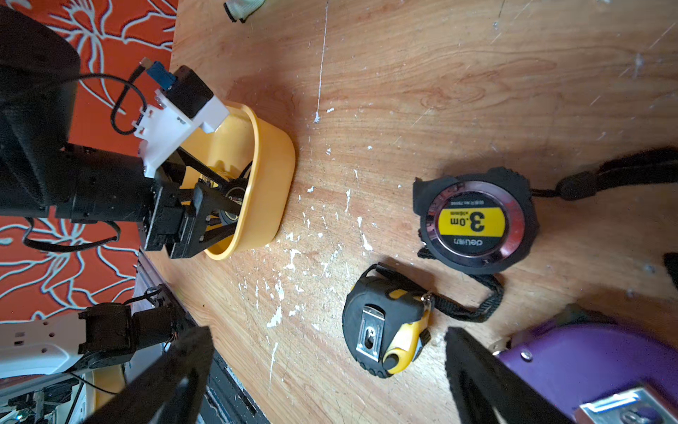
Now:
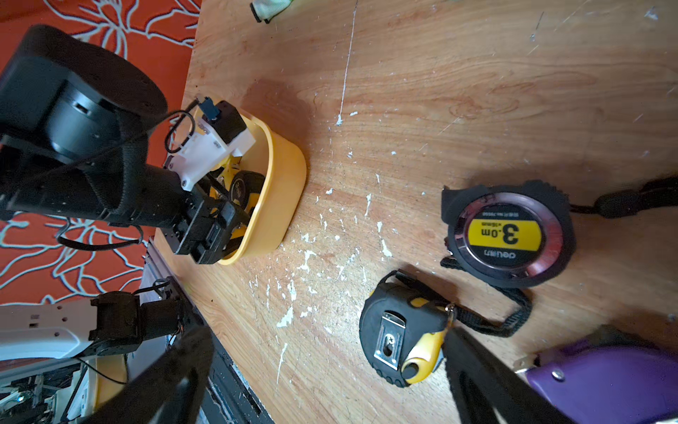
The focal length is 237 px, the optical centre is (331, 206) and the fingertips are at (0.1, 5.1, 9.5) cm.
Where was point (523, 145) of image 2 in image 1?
[491, 133]
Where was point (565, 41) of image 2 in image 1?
[526, 28]
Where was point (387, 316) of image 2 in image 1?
[367, 309]
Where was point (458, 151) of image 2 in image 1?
[430, 143]
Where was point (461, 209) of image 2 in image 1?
[430, 200]
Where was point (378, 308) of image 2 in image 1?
[359, 302]
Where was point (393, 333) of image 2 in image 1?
[373, 326]
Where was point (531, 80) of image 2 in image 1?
[495, 68]
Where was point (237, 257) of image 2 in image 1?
[226, 256]
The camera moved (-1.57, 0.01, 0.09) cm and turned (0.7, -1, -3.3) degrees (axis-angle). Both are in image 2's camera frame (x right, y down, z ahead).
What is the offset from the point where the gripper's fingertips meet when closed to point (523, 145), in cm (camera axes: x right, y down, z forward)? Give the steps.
Same point in image 1: (491, 133)
Lens distortion: small
With the camera's turn undone = (491, 133) rotated by (-0.7, 1, 3.3) degrees = (500, 145)
Shift in x = 500 - 523 = -23 px
Pixels from centre = 500 - 331 = 169 px
Depth = (focal length * move right - pixels from centre * move ahead) / shift = (237 * (-1.57) - 169 * 0.09) / (-23) = (-372.09 - 15.21) / (-23) = -387.3 / (-23) = 16.8 cm
Right of the camera: about 13.6 cm
Down from the camera: about -4.0 cm
Offset = (right, down, depth) - fingertips = (13.6, -4.0, 16.8) - (0.1, 5.1, 9.5) = (13.5, -9.1, 7.3) cm
Is that point where the fingertips would close? no
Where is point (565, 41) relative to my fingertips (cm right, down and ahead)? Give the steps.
Same point in image 1: (526, 28)
Lens distortion: small
With the camera's turn undone = (526, 28) rotated by (-0.7, 1, 3.3) degrees = (541, 42)
Shift in x = 541 - 565 = -24 px
Pixels from centre = 541 - 331 = 210 px
Depth = (focal length * move right - pixels from centre * move ahead) / shift = (237 * (-1.57) - 210 * 0.09) / (-24) = (-372.09 - 18.9) / (-24) = -390.99 / (-24) = 16.3 cm
Right of the camera: about 16.1 cm
Down from the camera: about -10.6 cm
Offset = (right, down, depth) - fingertips = (16.1, -10.6, 16.3) - (0.1, 5.1, 9.5) = (16.0, -15.7, 6.8) cm
Is that point where the fingertips would close? no
